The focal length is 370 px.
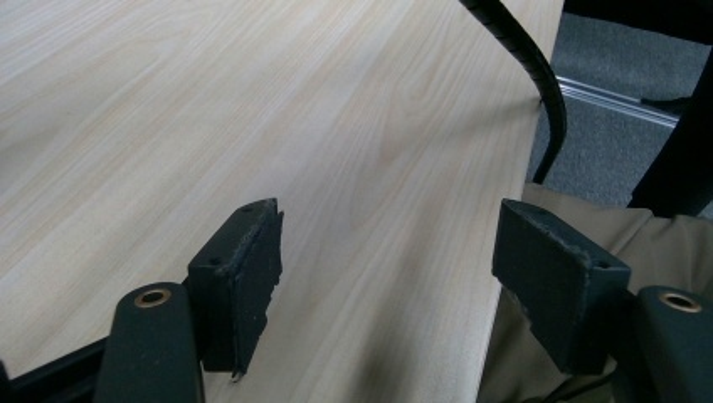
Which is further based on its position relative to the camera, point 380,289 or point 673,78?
point 673,78

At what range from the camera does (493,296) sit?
0.496 ft

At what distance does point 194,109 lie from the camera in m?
0.205

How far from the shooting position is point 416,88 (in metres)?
0.222

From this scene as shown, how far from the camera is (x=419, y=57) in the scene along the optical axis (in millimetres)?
238

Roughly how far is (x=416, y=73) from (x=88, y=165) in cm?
18.9

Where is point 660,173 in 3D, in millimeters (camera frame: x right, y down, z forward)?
(296, -27, 353)

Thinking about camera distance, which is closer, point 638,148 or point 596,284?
point 596,284

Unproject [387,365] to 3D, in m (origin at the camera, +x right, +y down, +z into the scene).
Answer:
(0.011, 0.061, 0.135)

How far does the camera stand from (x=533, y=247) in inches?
3.37

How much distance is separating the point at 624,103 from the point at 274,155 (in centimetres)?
137.9

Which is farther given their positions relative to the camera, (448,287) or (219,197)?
(219,197)

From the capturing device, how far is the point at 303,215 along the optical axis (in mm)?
170

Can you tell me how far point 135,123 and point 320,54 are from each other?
0.384 ft

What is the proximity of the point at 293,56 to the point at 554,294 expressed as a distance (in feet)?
0.691

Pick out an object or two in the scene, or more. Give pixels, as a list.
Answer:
- black cable (537, 76)

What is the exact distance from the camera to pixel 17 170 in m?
0.177

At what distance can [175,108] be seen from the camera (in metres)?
0.205
